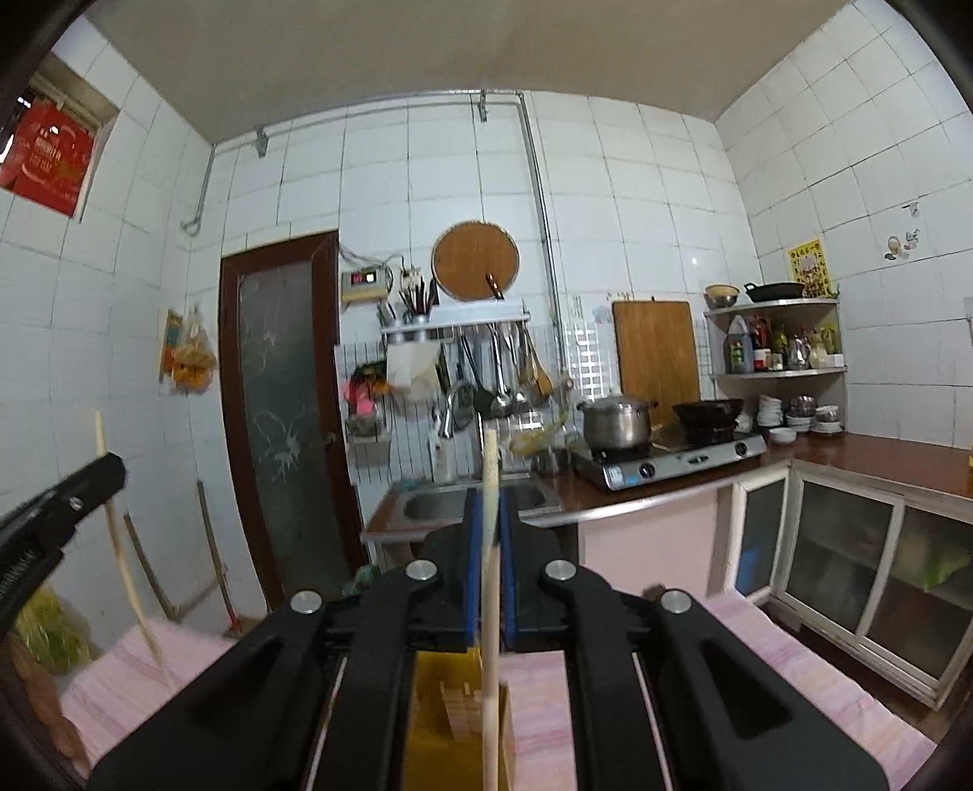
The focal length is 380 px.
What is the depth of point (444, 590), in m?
0.072
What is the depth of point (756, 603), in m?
1.101
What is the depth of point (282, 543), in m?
1.539
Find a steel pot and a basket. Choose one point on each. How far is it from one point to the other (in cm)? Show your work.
Steel pot: at (618, 422), depth ~ 119.0 cm
Basket: at (438, 713), depth ~ 26.5 cm
Difference across the image ~ 53.0 cm
Depth difference = 119.0 - 26.5 = 92.5 cm
Total distance = sqrt(difference across the image**2 + depth difference**2) = sqrt(53.0**2 + 92.5**2) = 106.6 cm
